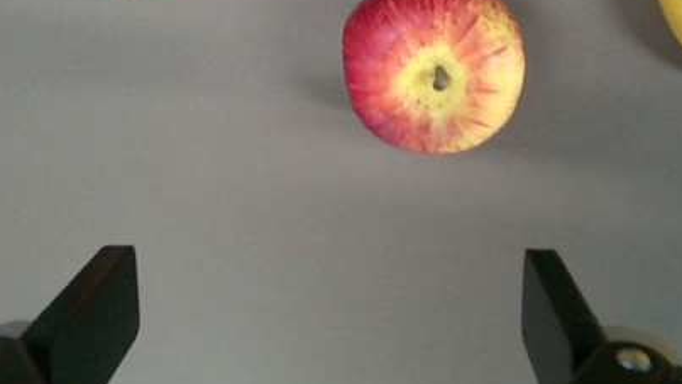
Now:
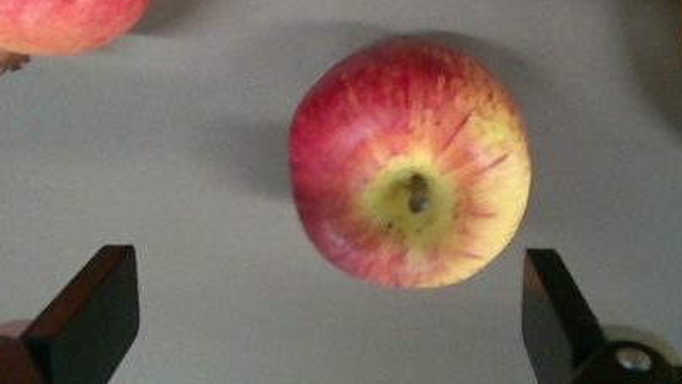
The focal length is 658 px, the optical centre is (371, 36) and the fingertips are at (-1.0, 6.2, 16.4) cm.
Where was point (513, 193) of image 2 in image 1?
[511, 76]
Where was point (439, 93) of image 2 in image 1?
[455, 0]
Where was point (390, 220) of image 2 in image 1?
[418, 98]
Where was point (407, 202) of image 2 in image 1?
[431, 83]
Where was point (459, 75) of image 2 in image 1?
out of view
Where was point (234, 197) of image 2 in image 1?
[294, 99]
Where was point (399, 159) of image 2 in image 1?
[425, 49]
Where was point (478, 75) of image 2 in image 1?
out of view
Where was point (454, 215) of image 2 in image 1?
[466, 92]
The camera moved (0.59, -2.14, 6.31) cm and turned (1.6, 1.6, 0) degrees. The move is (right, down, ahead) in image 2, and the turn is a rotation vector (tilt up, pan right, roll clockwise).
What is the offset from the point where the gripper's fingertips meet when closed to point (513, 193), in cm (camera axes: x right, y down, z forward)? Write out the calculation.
Match in image 1: (511, 76)
Lens distortion: small
Without the rotation = (511, 76) rotated by (-1.6, -1.6, 0) degrees = (492, 94)
Shift in y = 94 - 193 = -99 px
Pixels from centre = 94 - 36 = 58 px
Depth = (focal length * move down - pixels from centre * move ahead) / shift = (658 * (-2.14) - 58 * 6.31) / (-99) = (-1408.12 - 365.98) / (-99) = -1774.1 / (-99) = 17.9 cm
Right of the camera = (x - centre x) * depth / focal length = (513 - 371) * 17.9 / 658 = 3.9 cm
Down from the camera = (y - centre y) * depth / focal length = (193 - 36) * 17.9 / 658 = 4.3 cm
Offset = (right, down, depth) - fingertips = (3.9, 4.3, 17.9) - (-1.0, 6.2, 16.4) = (4.9, -1.9, 1.5) cm
Would closing now pinch that exact spot? no
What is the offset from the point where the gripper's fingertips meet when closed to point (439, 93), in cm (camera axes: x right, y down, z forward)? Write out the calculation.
Match in image 1: (455, 0)
Lens distortion: small
Without the rotation = (455, 0) rotated by (-1.6, -1.6, 0) degrees = (436, 18)
Shift in y = 18 - 93 = -75 px
Pixels from centre = 18 - 36 = -18 px
Depth = (focal length * move down - pixels from centre * move ahead) / shift = (658 * (-2.14) - (-18) * 6.31) / (-75) = (-1408.12 - (-113.58)) / (-75) = -1294.54 / (-75) = 17.3 cm
Right of the camera = (x - centre x) * depth / focal length = (439 - 371) * 17.3 / 658 = 1.8 cm
Down from the camera = (y - centre y) * depth / focal length = (93 - 36) * 17.3 / 658 = 1.5 cm
Offset = (right, down, depth) - fingertips = (1.8, 1.5, 17.3) - (-1.0, 6.2, 16.4) = (2.8, -4.7, 0.9) cm
Would closing now pinch that exact spot? no
